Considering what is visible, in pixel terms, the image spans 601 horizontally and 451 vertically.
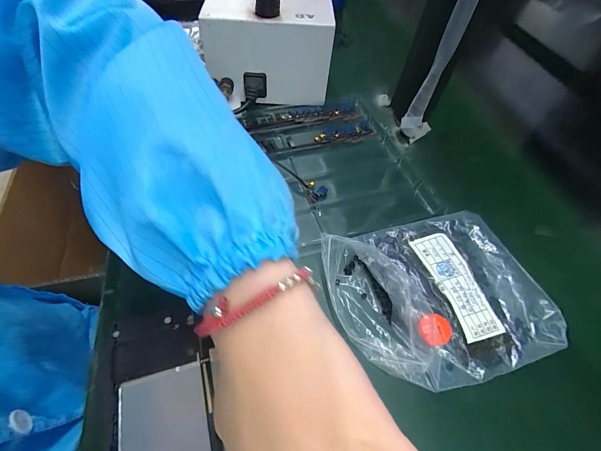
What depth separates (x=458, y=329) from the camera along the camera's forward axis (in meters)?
0.248

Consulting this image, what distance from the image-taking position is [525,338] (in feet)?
0.842

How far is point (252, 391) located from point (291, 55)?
393 mm

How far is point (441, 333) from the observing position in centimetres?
24.8

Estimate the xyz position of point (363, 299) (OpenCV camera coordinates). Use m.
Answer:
(0.054, 0.065, 0.271)

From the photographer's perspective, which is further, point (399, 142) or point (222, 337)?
point (399, 142)

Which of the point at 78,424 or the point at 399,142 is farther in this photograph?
the point at 399,142

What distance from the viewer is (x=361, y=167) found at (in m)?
0.353

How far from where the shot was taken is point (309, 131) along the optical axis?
396 mm

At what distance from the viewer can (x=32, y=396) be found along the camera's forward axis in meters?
0.232

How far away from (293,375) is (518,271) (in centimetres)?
25.5

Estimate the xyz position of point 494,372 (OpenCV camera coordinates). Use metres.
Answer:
(0.149, 0.114, 0.241)

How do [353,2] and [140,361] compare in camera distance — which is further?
[353,2]

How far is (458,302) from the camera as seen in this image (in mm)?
258

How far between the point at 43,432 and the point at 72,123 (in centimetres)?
25.6

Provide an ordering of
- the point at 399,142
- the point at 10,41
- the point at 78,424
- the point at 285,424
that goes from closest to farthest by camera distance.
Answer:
the point at 285,424, the point at 10,41, the point at 78,424, the point at 399,142

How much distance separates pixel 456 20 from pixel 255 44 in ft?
0.747

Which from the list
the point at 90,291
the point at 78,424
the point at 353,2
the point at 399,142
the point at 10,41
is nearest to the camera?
the point at 10,41

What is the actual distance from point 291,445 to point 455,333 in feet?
0.597

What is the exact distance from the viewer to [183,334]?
21.9 centimetres

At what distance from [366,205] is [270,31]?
0.759ft

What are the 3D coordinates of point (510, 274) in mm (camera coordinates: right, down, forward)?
(187, 43, 281)

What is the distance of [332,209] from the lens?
12.79 inches
